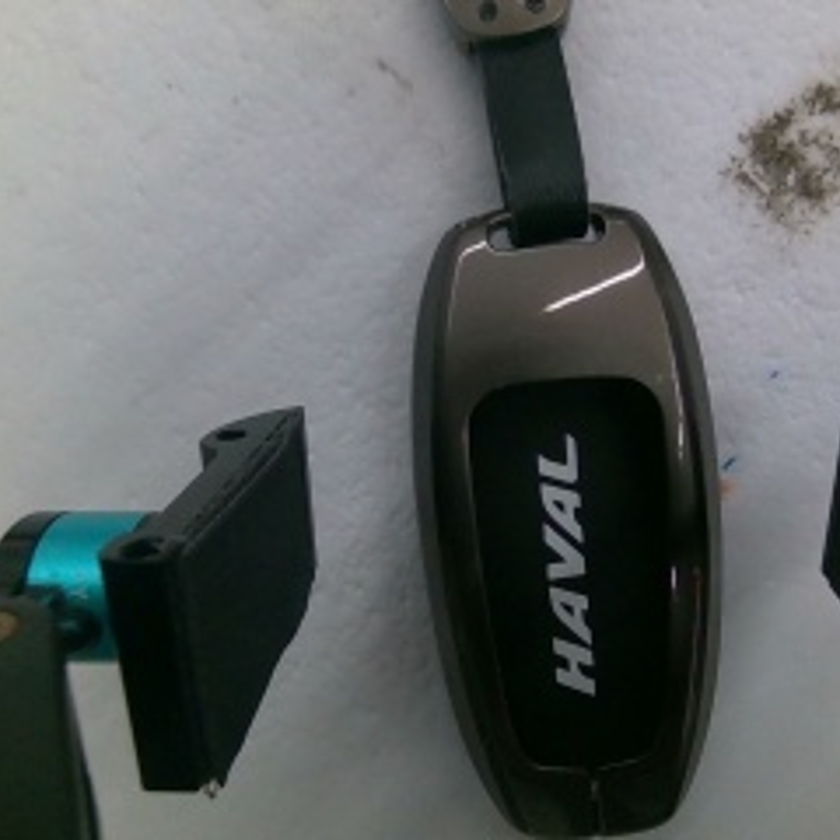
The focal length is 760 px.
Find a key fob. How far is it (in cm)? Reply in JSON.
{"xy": [565, 481], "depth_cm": 8.9}
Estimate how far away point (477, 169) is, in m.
0.115
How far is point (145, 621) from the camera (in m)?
0.064
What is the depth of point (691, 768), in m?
0.096
